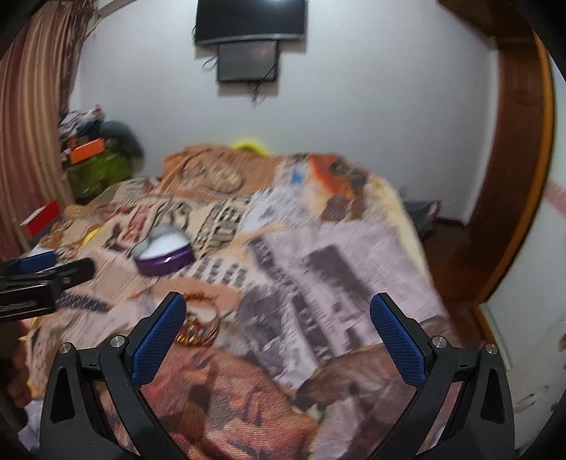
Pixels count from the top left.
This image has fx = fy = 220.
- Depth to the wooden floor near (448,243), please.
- 1406 millimetres
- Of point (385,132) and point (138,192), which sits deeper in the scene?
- point (385,132)
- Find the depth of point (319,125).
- 1328 millimetres
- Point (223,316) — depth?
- 198 millimetres
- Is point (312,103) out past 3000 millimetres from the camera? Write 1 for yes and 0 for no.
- 0
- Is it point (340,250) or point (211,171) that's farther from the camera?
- point (211,171)
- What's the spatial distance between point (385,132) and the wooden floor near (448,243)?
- 1050 millimetres
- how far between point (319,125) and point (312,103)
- 162 millimetres
